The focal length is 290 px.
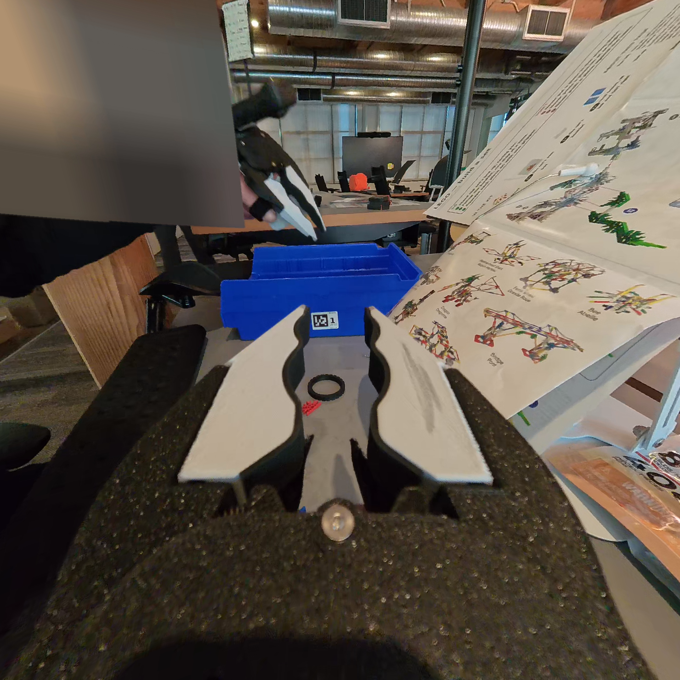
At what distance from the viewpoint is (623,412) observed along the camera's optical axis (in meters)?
0.292

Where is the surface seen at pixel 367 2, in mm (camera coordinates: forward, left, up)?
(3440, -327, 4068)

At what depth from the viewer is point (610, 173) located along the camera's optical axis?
0.221 metres

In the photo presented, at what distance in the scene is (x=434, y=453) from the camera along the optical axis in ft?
0.223

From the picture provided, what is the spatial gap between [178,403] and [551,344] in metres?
0.169

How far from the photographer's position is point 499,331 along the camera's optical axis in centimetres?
17.1

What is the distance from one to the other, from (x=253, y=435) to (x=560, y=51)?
7031 millimetres

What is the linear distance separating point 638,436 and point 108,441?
46.2 cm

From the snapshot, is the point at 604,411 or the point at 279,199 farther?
the point at 279,199

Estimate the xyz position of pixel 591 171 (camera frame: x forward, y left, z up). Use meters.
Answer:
(0.232, -0.205, 0.137)

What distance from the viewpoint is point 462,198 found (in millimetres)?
354

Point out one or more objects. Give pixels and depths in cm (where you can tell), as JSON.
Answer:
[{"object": "printed instruction sheet", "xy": [533, 294], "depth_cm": 17.4}, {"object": "black rubber ring", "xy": [326, 387]}]

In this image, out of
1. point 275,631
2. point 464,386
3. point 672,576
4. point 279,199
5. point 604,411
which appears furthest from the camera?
point 279,199

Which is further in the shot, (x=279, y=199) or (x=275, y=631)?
(x=279, y=199)

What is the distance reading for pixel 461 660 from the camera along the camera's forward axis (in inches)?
1.48

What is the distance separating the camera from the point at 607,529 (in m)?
0.200

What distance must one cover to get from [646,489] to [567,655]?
0.272m

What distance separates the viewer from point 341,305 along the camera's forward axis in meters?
0.421
